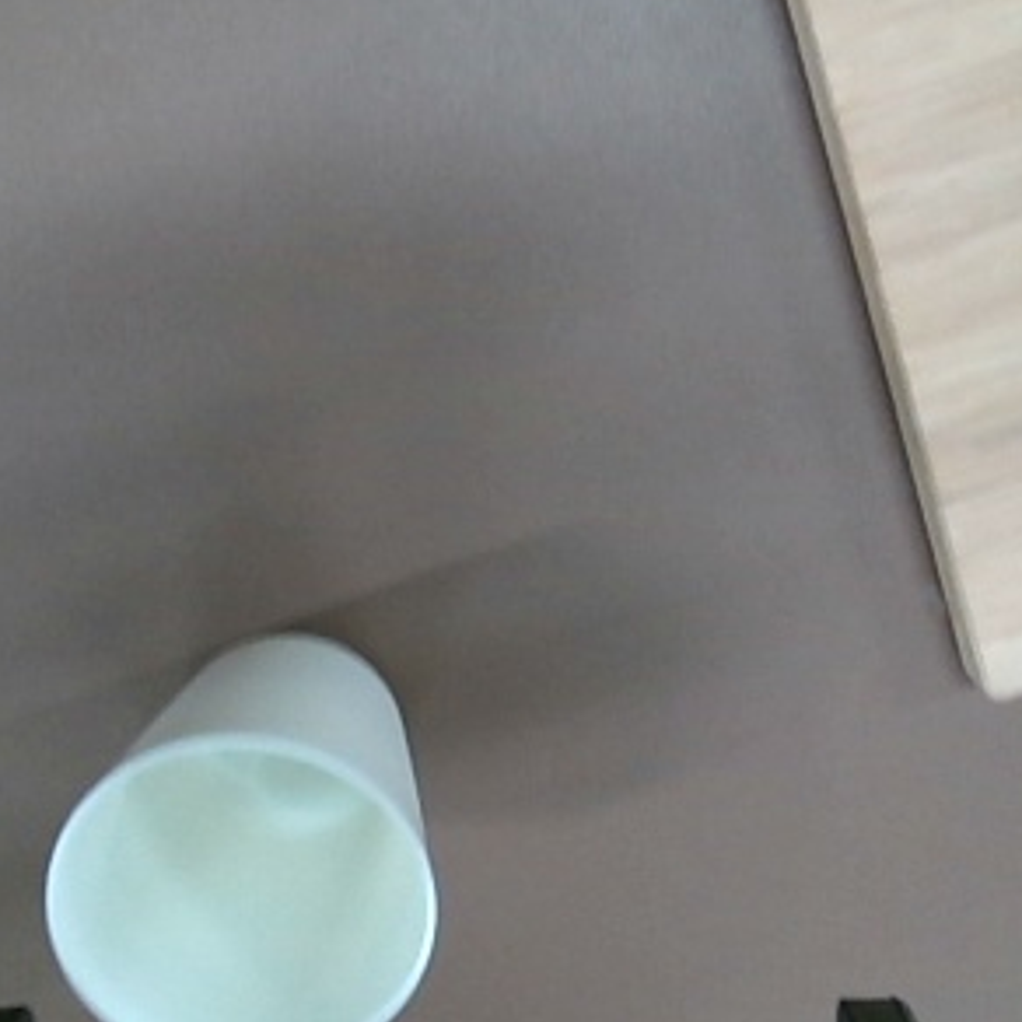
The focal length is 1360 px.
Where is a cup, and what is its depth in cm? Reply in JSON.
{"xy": [243, 908], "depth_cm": 31.6}
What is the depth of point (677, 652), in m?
0.343
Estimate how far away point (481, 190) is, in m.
0.309
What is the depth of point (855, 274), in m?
0.317
